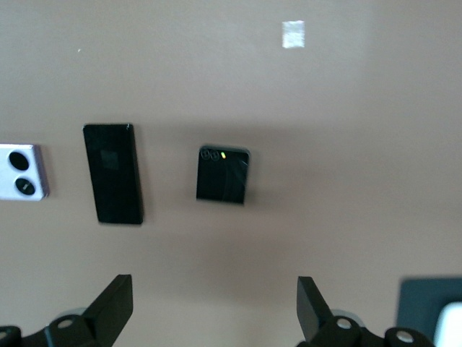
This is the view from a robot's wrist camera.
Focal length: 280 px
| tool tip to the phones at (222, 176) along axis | 23.6 cm. |
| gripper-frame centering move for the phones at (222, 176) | Left by 0.5 cm and up by 4.3 cm. |
